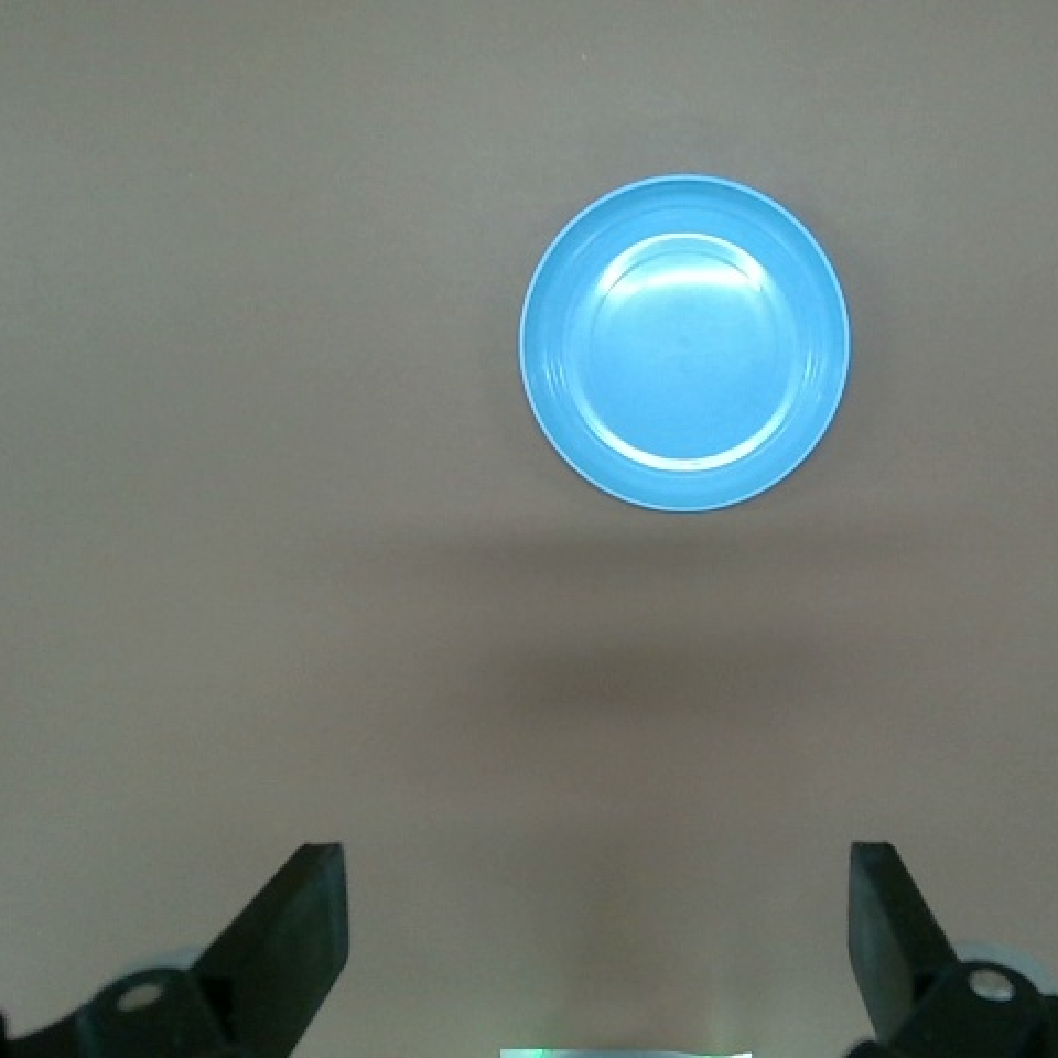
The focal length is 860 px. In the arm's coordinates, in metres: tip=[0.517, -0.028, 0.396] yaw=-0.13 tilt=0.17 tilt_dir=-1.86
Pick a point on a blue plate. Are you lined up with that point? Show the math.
Blue plate: pixel (684, 320)
Spot straight below the gripper: (655, 482)
Gap right in the picture ≈ 0.019 m
Gap up in the picture ≈ 0.098 m
Picture right, in the arm's axes = (cos(yaw), sin(yaw)) = (cos(-0.13), sin(-0.13)) = (0.992, -0.130)
Picture up, in the arm's axes = (-sin(yaw), cos(yaw)) = (0.130, 0.992)
Move = gap right · picture right + gap up · picture up = 0.019 · (0.992, -0.130) + 0.098 · (0.130, 0.992) = (0.032, 0.095) m
Goal = tip + move = (0.517, -0.028) + (0.032, 0.095) = (0.549, 0.067) m
Distance to move = √(0.032² + 0.095²) = 0.100 m
Lined up (within 0.02 m)? 0.100 ≥ 0.02, so no
